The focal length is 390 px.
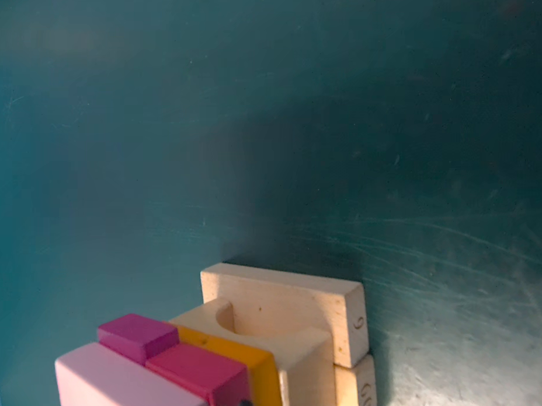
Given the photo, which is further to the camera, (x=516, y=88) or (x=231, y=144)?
(x=231, y=144)

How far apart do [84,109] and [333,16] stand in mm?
192

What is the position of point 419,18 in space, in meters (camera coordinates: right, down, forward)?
(0.043, -0.051, 0.124)

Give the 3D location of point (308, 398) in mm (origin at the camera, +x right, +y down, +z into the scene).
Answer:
(11, 59, 131)

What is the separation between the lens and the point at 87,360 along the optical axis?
0.395ft

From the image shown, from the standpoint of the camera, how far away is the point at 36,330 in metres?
0.40

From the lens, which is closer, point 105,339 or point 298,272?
point 105,339

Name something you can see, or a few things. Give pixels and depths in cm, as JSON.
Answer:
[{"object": "notched tan block", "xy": [310, 391], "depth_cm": 13.2}, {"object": "magenta cube", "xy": [136, 337], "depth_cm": 12.3}]

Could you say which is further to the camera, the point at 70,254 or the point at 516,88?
the point at 70,254

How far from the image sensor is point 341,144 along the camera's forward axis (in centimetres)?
14.6

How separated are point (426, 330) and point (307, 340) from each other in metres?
0.04

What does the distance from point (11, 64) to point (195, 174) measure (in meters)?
0.27

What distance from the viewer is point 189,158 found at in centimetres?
19.8

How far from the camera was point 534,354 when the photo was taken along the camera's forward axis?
12.0 cm

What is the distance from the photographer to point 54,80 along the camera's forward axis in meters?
0.28

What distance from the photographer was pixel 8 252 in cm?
42.0

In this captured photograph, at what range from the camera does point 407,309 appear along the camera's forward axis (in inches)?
5.52

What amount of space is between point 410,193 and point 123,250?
190 millimetres
